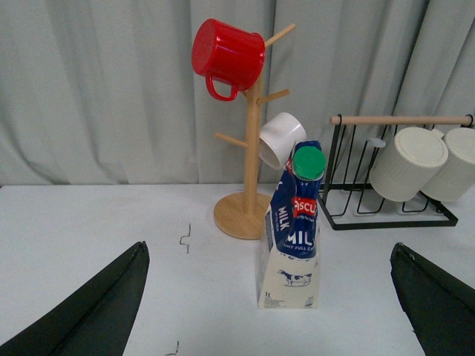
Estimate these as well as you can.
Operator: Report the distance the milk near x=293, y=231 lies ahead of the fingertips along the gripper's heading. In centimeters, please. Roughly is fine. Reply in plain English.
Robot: The axial distance from the jaws to the milk near x=293, y=231 is 15 centimeters.
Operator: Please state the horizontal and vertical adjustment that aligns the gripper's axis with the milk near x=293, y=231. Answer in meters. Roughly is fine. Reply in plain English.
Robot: The in-plane displacement from the gripper axis to the milk near x=293, y=231 amounts to 0.05 meters right and 0.12 meters down.
